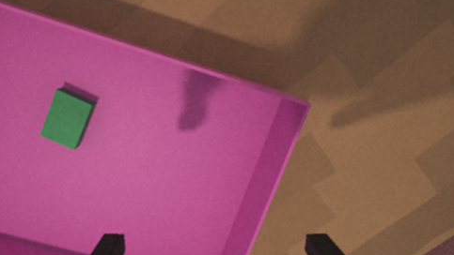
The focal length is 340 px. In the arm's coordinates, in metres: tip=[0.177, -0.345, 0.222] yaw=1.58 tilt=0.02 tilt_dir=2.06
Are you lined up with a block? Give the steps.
Block: pixel (68, 118)
Going straight down, the gripper lands at: (203, 160)
Offset right in the image ~ -0.104 m
Offset up in the image ~ 0.040 m
Image right, in the arm's axes = (cos(yaw), sin(yaw)) = (cos(1.58), sin(1.58)) = (-0.009, 1.000)
Image up, in the arm's axes = (-sin(yaw), cos(yaw)) = (-1.000, -0.009)
Move = offset right * image right + offset up * image up = -0.104 * (-0.009, 1.000) + 0.040 * (-1.000, -0.009) = (-0.039, -0.104) m
Target = tip + move = (0.177, -0.345) + (-0.039, -0.104) = (0.138, -0.449) m
Length of the move = sqrt((-0.039)**2 + (-0.104)**2) = 0.111 m
Lined up (within 0.02 m)? 0.111 >= 0.02, so no
